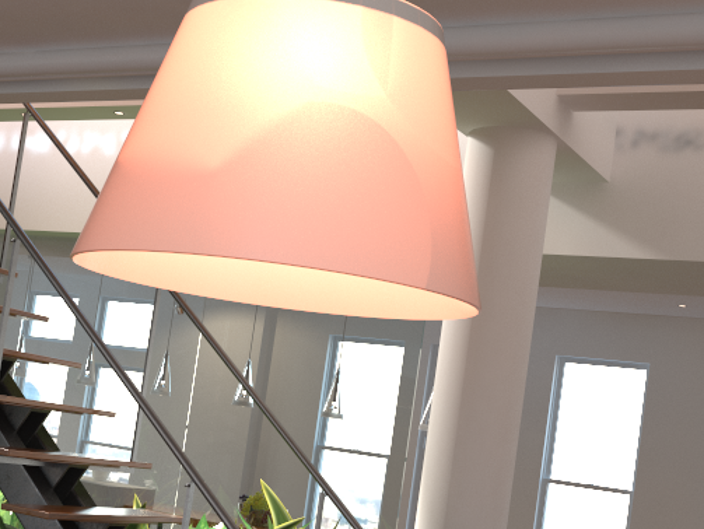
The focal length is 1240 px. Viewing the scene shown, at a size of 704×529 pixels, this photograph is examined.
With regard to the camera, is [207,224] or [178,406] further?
[178,406]

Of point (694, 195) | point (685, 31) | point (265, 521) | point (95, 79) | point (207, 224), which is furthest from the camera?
point (265, 521)

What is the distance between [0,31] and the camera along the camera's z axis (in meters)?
3.42

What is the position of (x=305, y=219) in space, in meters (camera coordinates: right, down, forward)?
(-0.03, -0.03, 0.92)

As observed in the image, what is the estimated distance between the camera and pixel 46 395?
656 cm

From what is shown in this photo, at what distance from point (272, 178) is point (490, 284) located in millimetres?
3624

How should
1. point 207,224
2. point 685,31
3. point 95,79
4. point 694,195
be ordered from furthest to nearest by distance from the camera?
point 694,195
point 95,79
point 685,31
point 207,224

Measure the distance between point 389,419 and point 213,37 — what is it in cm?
473

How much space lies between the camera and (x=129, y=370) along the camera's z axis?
20.8 ft

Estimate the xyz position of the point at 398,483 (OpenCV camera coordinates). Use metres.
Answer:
(0.21, 0.98, 5.56)

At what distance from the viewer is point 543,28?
2837 mm

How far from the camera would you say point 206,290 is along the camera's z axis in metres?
1.24

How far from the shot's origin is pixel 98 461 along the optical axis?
13.6ft

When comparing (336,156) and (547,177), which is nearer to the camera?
(336,156)

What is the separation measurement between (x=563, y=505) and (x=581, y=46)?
762 centimetres

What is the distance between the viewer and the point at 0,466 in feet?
13.4

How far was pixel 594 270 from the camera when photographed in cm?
557

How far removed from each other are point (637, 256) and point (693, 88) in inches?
37.0

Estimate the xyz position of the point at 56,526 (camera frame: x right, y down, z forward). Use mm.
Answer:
(-958, 852, 3925)

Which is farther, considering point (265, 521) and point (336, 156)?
point (265, 521)

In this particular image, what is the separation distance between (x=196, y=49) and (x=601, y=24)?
1921 mm

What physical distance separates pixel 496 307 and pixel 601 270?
119 cm

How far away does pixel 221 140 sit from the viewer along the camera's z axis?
37.4 inches
